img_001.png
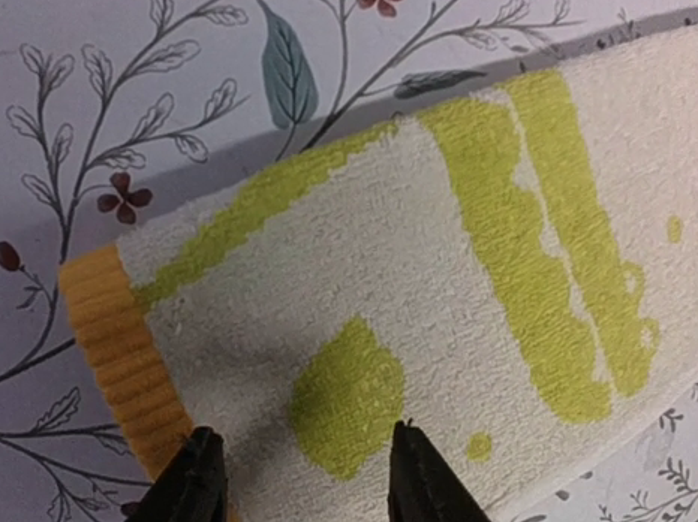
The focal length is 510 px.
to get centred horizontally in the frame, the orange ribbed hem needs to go right.
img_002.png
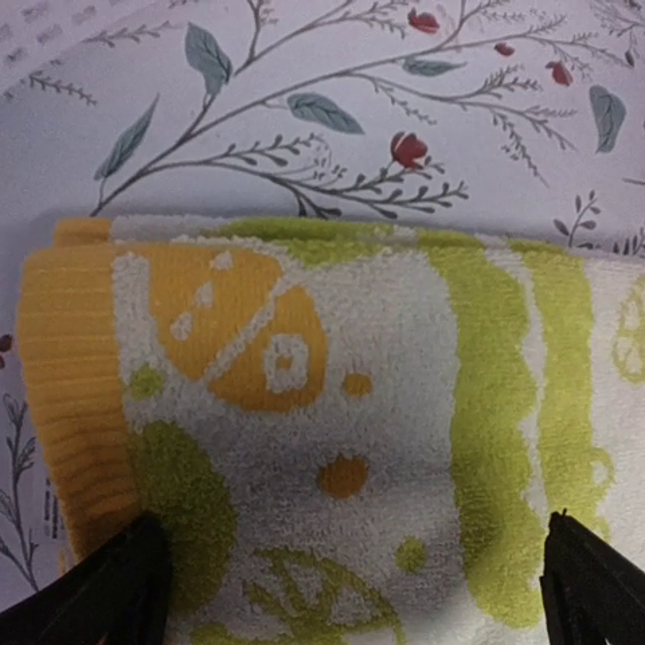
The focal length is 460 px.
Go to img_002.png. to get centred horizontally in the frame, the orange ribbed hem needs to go right.
